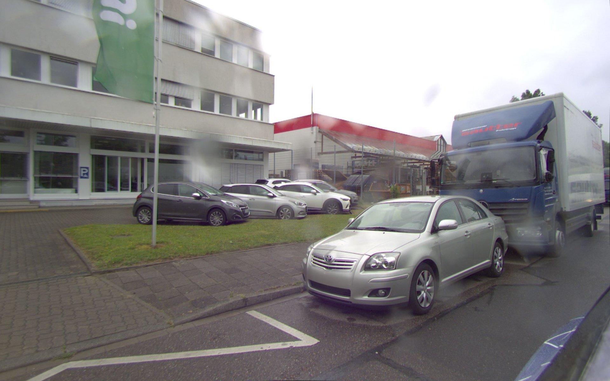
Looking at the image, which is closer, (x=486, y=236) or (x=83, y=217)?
(x=486, y=236)

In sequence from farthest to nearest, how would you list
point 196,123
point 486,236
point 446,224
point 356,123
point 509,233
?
point 356,123, point 196,123, point 509,233, point 486,236, point 446,224

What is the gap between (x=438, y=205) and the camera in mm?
4712

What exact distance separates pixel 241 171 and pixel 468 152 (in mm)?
17152

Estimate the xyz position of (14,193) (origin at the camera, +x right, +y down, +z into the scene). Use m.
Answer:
(-13.69, 0.30, 15.05)

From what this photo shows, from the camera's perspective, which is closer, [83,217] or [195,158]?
[83,217]

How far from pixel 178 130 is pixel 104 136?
3798mm

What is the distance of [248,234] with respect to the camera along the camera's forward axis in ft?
29.2

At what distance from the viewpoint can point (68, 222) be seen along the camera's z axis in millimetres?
10736

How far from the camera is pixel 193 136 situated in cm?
1820

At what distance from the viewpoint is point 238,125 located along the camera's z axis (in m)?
22.2

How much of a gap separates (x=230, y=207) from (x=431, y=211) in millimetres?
7028

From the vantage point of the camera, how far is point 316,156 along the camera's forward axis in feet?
115

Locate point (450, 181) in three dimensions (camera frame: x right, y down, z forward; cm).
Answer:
(375, -13, 792)

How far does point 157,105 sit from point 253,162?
16541 millimetres

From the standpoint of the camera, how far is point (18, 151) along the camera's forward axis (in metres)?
14.9

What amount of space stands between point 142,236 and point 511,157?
966cm

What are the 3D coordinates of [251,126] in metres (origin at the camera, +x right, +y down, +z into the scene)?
(-3.58, -4.24, 23.01)

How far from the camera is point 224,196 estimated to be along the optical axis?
10.5m

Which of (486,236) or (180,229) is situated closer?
(486,236)

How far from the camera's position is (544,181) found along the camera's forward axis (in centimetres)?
661

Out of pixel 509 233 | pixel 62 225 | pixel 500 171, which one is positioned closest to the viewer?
pixel 509 233

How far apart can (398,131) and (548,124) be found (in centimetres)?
4034
